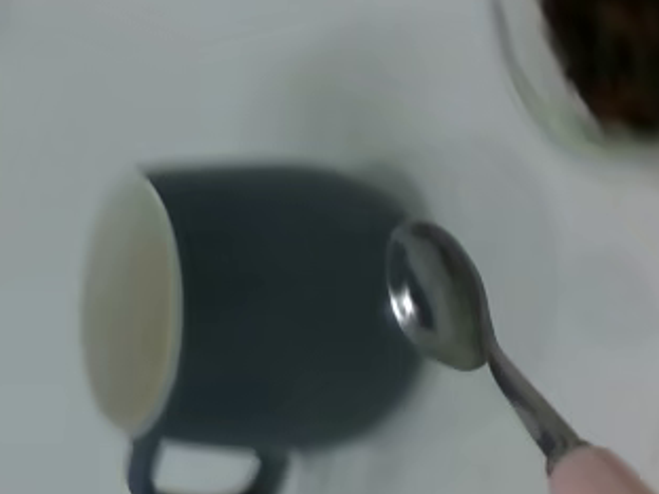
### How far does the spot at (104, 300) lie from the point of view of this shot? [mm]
402 millimeters.

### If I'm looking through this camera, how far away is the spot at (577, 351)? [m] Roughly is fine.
0.35 meters.

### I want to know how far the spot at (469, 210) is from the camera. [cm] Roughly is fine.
39 centimeters.

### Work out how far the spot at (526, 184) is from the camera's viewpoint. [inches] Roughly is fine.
15 inches.

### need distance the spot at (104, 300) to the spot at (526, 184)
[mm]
134 millimeters.

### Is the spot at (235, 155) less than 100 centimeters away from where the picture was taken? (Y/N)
Y.

